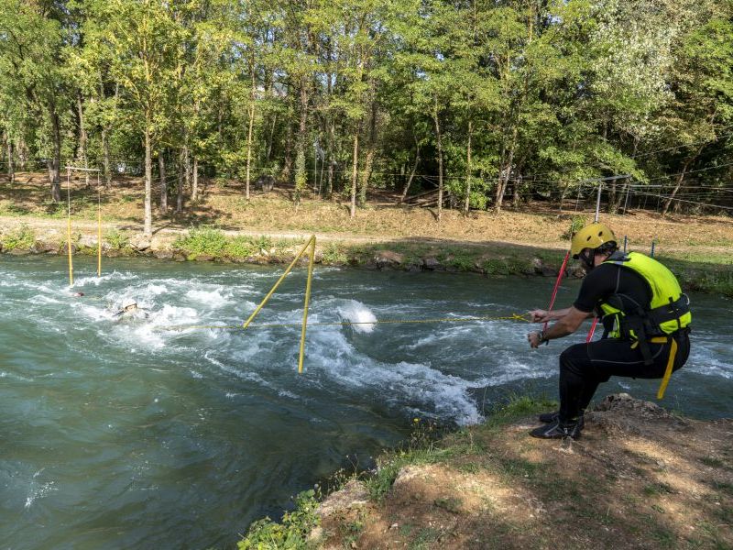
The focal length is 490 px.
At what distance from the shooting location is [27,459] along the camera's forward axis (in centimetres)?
647

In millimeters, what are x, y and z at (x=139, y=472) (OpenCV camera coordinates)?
(-2934, 2555, 6316)

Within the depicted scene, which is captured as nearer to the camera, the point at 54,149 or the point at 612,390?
the point at 612,390

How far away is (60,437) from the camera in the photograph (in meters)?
7.02

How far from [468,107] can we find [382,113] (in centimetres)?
1019

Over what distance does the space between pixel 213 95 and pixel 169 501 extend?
86.8 feet

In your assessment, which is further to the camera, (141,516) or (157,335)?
(157,335)

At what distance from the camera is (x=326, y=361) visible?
1049cm

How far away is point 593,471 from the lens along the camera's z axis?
4863 millimetres

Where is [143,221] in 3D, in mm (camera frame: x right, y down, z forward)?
(-12776, -3069, 27953)

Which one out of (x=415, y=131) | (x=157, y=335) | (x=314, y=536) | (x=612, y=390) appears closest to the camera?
(x=314, y=536)

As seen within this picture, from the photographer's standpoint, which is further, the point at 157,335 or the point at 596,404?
the point at 157,335

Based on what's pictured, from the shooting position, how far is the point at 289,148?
3881 cm

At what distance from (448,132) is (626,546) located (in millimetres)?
30825

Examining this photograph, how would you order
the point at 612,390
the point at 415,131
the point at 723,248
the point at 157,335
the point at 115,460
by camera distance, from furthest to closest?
the point at 415,131 → the point at 723,248 → the point at 157,335 → the point at 612,390 → the point at 115,460

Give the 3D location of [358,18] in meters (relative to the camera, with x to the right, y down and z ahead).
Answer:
(-0.44, -14.39, 27.44)

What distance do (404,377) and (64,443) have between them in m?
5.78

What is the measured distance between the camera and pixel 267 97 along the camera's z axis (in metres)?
31.7

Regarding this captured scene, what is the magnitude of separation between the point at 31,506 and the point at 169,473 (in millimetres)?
1494

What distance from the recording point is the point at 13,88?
85.1 ft

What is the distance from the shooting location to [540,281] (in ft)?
69.2

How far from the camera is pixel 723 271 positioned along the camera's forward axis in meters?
20.9

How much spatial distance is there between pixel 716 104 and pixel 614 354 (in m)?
33.6
